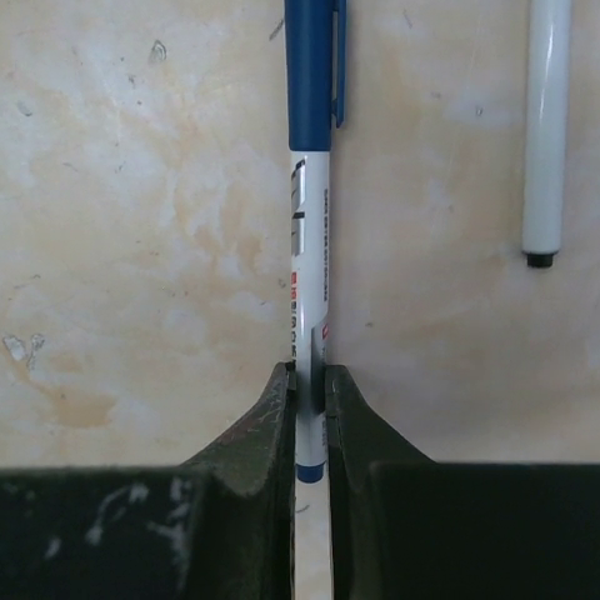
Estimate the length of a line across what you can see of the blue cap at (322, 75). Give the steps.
Real span: about 1.5 cm
Edge pixels: (288, 75), (345, 75)
Apparent span = 345 - 288 = 57 px
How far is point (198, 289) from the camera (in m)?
0.143
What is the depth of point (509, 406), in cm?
15.7
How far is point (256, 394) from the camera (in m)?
0.154
